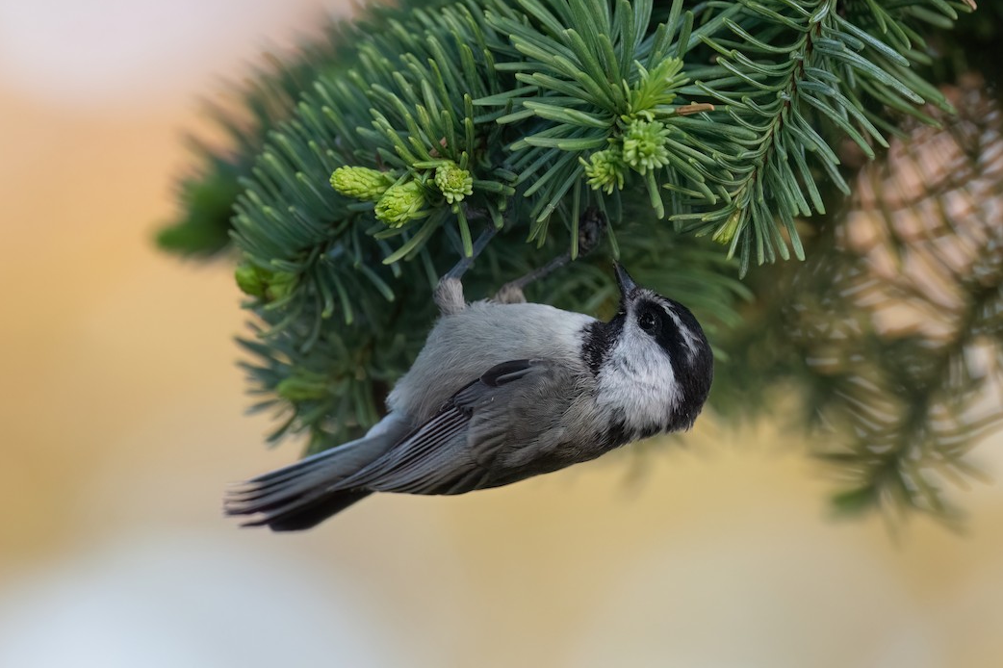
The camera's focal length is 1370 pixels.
How far away does the bird near (502,401) sit from the point where this was shot? Answer in cm.
Answer: 31.5 centimetres
How far away from the viewer does the spot at (886,415) sit? Answer in cm.
Answer: 31.6 centimetres
What is the distance between the spot at (886,415) and the bird near (502,401), measured point to point? Answer in cm.
Answer: 8.9 centimetres
Please compute the straight-line distance between the spot at (808,89) and the spot at (376,478). Answer in cm.
Answer: 13.5 centimetres
camera to the spot at (808,89) longer than camera to the spot at (376,478)? Return a boolean.
Answer: false
